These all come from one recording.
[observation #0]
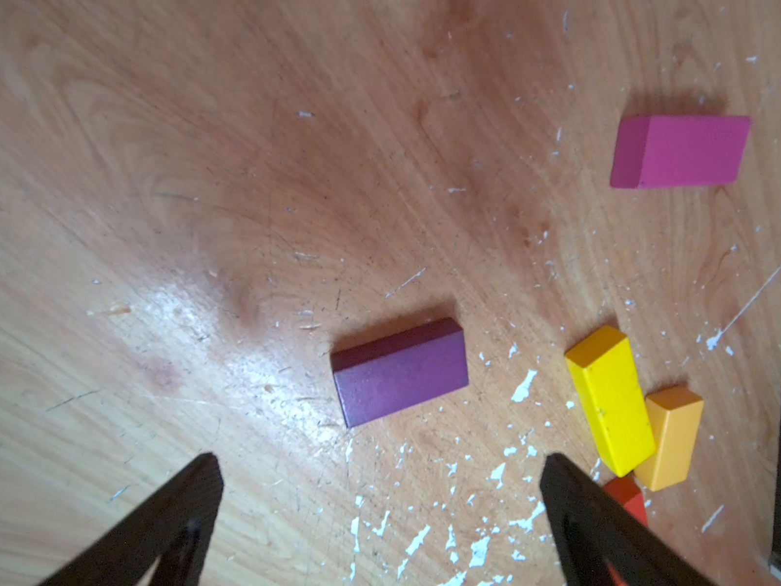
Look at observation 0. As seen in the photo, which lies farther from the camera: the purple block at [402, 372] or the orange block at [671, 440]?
orange block

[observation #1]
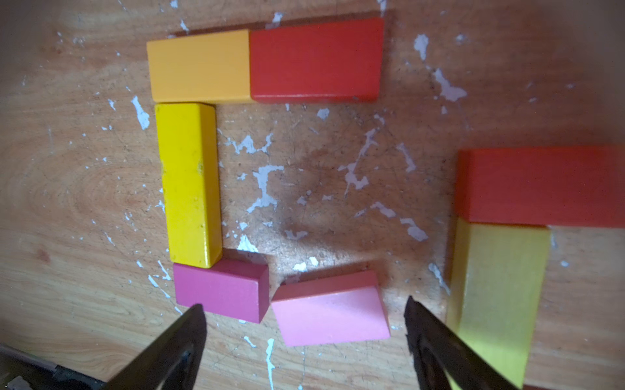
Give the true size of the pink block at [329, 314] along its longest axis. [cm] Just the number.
6.1

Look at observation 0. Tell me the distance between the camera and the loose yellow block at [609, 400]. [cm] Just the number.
17.8

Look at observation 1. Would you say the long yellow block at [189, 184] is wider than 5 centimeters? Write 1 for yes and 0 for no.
0

